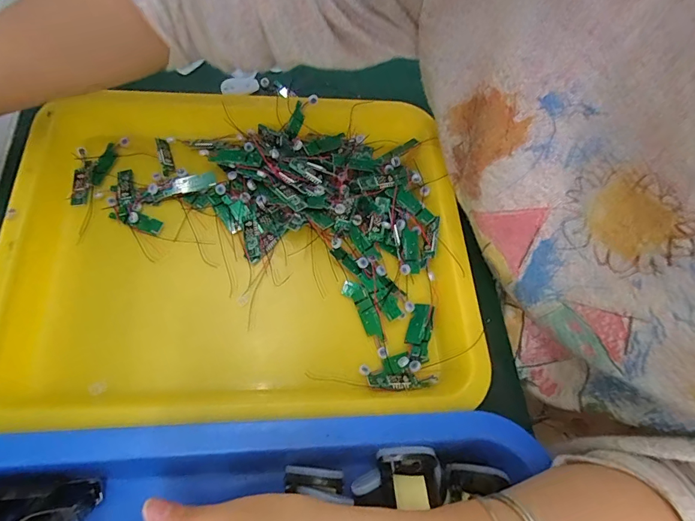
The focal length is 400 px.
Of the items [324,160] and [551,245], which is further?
[324,160]

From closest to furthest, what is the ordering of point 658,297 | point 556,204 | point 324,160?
point 658,297
point 556,204
point 324,160

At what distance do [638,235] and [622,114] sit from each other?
0.062 m

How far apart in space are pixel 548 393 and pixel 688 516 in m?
0.105

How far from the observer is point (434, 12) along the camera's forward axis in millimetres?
226

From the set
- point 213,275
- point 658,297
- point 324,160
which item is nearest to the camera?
point 658,297

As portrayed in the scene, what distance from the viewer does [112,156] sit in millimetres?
321

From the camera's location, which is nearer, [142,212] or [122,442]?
[122,442]

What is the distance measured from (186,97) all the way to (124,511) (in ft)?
0.999

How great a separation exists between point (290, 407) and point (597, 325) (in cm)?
18.5

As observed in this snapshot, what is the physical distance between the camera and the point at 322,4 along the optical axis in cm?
22.5

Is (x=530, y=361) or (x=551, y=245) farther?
(x=530, y=361)

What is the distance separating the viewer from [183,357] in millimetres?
279

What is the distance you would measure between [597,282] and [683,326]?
4.1 cm

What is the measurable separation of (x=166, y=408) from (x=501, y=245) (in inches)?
9.40

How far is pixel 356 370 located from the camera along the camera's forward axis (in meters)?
0.291

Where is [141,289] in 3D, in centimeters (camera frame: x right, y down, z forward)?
(-15.5, 2.2, 28.9)

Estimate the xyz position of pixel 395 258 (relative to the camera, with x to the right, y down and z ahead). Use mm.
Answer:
(37, -2, 332)

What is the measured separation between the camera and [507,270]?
0.287 metres

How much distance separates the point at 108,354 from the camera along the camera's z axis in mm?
266

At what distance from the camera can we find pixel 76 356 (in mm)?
256

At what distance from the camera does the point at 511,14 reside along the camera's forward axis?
20.6cm

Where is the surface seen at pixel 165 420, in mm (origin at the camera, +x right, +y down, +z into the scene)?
(-107, 94, 229)
